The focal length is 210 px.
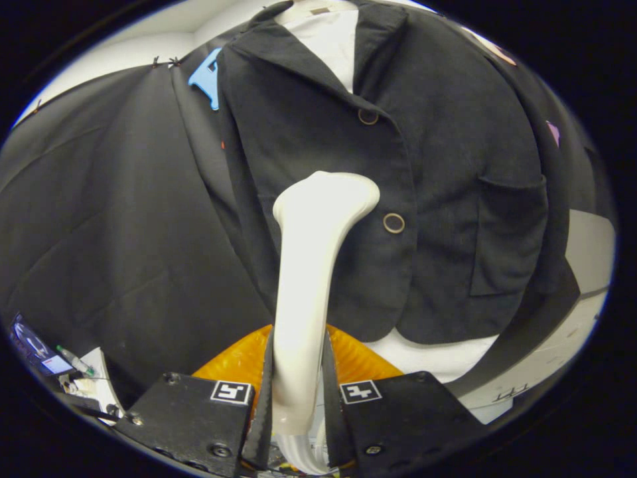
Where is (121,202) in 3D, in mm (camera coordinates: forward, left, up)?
(490, 683, 155)

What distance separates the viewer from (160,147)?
1.883ft

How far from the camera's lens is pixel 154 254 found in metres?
0.625

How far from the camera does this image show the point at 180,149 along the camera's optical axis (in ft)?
2.118

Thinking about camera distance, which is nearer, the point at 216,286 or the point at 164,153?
the point at 164,153

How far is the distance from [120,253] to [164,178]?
14.35 inches

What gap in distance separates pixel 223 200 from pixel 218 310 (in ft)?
1.877

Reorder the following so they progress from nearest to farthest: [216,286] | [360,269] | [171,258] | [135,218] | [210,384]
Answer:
1. [210,384]
2. [360,269]
3. [135,218]
4. [171,258]
5. [216,286]

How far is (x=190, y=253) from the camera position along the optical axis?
0.744 meters

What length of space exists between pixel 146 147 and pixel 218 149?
0.987 ft

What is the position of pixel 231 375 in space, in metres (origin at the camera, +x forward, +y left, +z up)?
(0.074, 0.039, -0.073)

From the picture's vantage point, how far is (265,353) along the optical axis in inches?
3.90

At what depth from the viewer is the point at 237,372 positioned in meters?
0.077

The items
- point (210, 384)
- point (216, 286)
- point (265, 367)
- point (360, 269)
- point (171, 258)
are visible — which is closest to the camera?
point (210, 384)

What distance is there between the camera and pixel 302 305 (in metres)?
0.117

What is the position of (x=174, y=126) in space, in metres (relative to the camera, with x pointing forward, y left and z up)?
(0.596, 0.568, 0.534)

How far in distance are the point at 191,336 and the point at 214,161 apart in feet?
2.835

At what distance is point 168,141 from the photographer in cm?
59.2

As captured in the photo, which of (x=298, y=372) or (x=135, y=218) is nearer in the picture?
(x=298, y=372)

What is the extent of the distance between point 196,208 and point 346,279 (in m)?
0.757

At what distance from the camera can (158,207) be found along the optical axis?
617 millimetres

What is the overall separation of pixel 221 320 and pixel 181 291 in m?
0.270

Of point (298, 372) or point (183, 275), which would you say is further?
point (183, 275)
